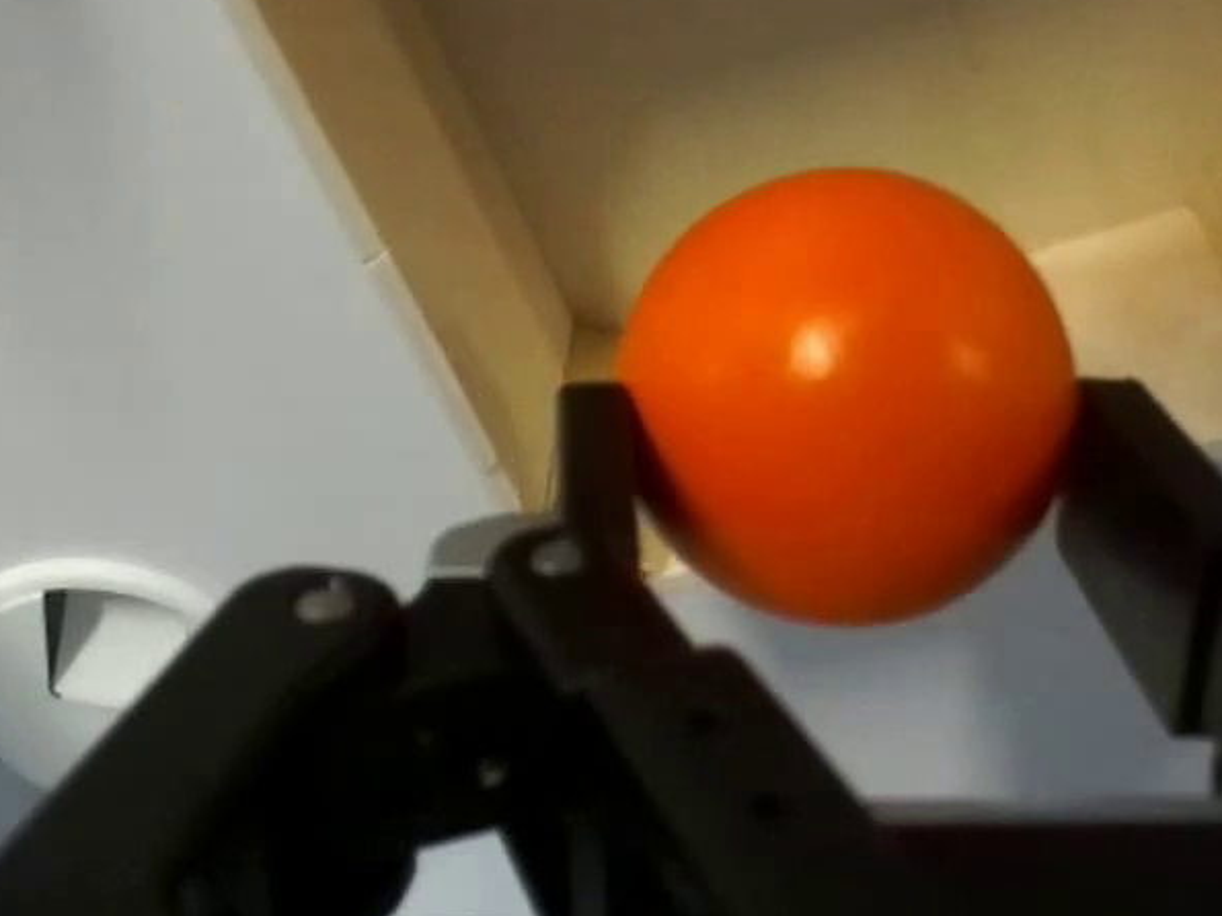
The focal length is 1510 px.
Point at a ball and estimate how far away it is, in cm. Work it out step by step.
Location: (843, 391)
Opposite edges: (799, 172), (903, 620)
Size in the image = sqrt((903 - 799)^2 + (620 - 172)^2) = 460 px
True size ≈ 4.9 cm
Distance from the camera = focal length * true size / size in the image = 1510 * 4.9 / 460 = 16.1 cm
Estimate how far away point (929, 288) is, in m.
0.154
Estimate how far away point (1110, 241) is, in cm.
25.6
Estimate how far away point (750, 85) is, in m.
0.249
